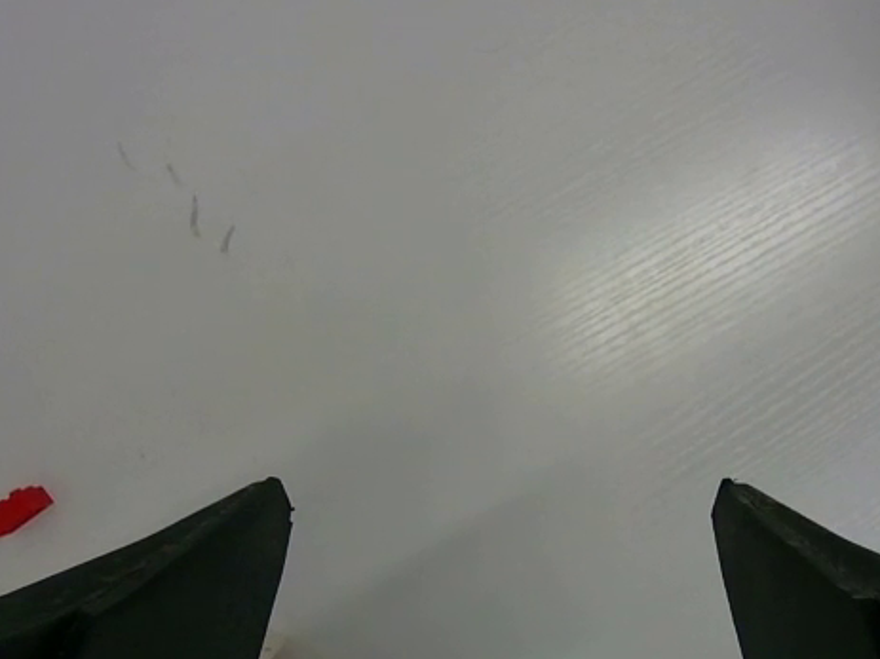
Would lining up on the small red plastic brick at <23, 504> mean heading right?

No.

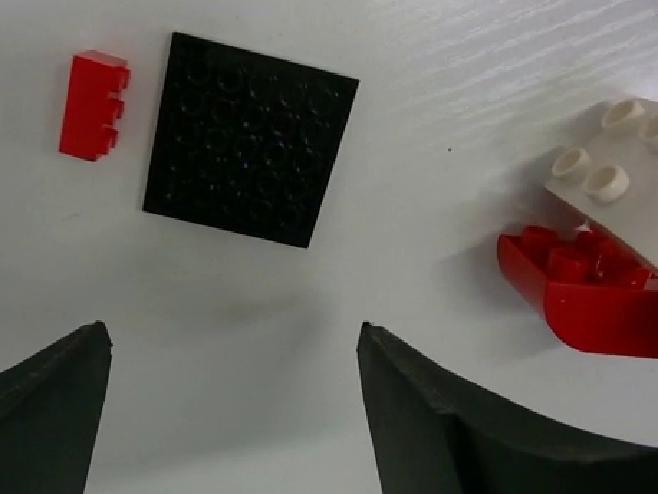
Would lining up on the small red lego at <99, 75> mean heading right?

No.

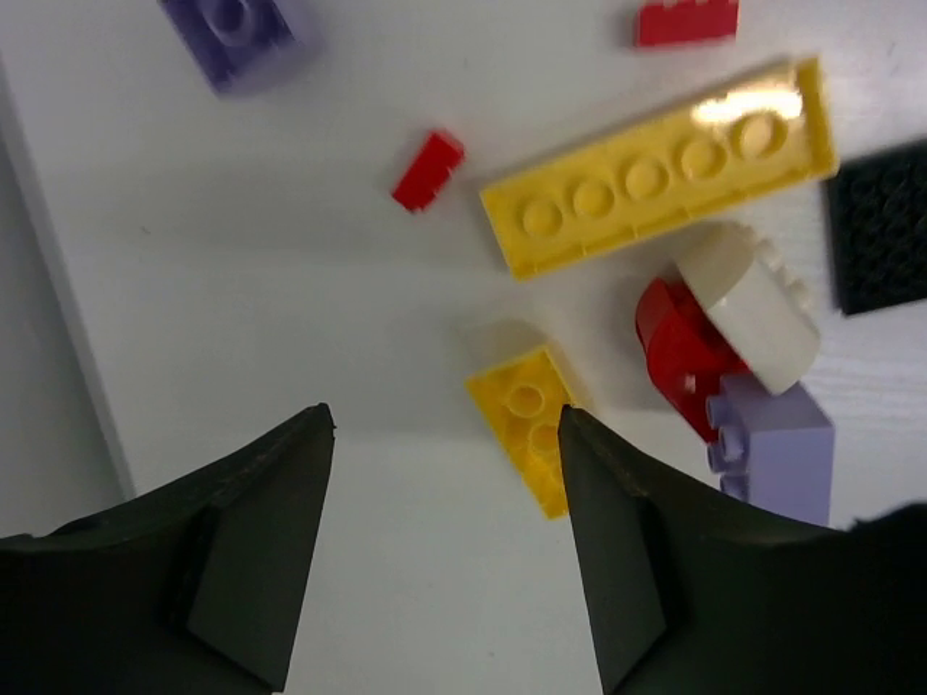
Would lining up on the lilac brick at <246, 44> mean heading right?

No.

